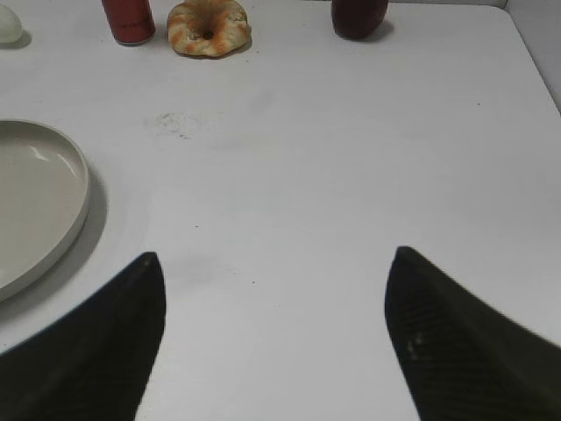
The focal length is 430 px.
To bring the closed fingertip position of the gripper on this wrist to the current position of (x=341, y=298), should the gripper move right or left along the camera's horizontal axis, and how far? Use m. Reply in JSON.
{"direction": "right", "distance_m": 0.047}

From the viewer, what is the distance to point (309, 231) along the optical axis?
0.37 m

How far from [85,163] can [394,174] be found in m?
0.28

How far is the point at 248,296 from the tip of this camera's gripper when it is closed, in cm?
22.7

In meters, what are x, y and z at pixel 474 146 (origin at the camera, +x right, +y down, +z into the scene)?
(0.190, -0.047, 0.428)

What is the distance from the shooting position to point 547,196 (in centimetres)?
38.4

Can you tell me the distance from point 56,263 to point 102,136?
0.513ft

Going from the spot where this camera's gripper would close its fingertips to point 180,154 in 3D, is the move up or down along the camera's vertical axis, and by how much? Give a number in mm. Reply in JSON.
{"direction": "up", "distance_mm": 66}

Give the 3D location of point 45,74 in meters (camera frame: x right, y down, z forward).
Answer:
(-0.290, -0.147, 0.530)

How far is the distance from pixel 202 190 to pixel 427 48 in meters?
0.34

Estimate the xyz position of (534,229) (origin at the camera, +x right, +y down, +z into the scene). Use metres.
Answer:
(0.211, 0.029, 0.363)

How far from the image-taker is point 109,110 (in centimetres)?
48.7

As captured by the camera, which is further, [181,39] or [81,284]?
[181,39]

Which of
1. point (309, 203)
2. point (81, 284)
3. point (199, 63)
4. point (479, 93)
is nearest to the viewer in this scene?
point (81, 284)

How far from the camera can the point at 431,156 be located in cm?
42.2

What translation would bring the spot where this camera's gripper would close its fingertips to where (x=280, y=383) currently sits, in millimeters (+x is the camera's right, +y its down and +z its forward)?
(0, 106, 180)

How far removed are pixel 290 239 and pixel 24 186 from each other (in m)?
0.25

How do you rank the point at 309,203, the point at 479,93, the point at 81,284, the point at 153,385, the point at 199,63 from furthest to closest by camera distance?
1. the point at 199,63
2. the point at 479,93
3. the point at 309,203
4. the point at 81,284
5. the point at 153,385

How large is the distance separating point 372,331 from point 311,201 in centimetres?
12.8

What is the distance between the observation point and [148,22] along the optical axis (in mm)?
553

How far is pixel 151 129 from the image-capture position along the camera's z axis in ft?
1.52

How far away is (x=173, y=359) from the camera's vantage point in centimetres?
31.6

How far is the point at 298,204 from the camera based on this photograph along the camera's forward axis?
39.2 centimetres

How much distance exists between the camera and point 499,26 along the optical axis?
565mm

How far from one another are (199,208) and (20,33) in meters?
0.38

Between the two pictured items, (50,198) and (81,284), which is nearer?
(81,284)

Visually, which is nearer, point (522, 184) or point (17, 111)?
point (522, 184)
